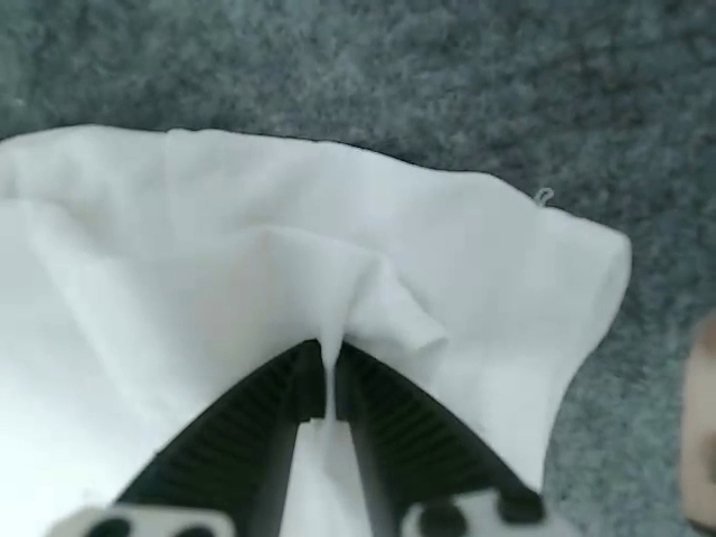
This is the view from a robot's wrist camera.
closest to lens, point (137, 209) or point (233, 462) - point (233, 462)
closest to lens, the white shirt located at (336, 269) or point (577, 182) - point (577, 182)
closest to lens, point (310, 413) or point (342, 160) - point (342, 160)
